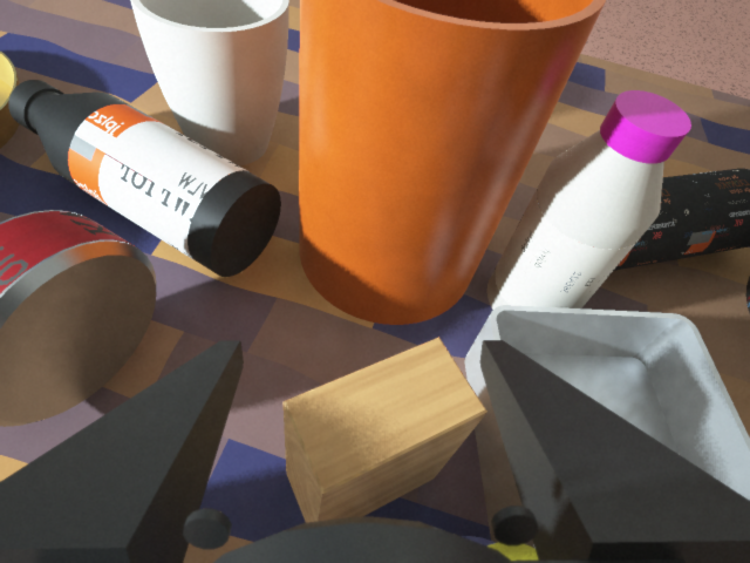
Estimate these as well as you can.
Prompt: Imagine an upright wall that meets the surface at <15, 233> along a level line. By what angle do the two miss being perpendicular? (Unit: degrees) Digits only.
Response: 12

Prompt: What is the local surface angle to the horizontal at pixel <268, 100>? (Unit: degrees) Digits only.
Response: 81

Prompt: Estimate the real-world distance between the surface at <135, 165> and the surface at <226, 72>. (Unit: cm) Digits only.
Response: 6.9

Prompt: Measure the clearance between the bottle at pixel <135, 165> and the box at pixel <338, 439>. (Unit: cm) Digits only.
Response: 10.4

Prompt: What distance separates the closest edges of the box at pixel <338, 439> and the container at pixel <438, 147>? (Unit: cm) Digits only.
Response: 5.4

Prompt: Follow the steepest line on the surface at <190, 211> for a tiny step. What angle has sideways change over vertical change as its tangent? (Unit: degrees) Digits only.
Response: 45

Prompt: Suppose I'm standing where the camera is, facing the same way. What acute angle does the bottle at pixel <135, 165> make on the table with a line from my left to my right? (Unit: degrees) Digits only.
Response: 32

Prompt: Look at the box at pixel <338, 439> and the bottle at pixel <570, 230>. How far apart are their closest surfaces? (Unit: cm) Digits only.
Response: 8.7

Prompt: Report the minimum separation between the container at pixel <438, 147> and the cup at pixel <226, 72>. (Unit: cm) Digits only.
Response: 4.4

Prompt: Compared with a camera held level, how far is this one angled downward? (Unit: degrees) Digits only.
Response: 53

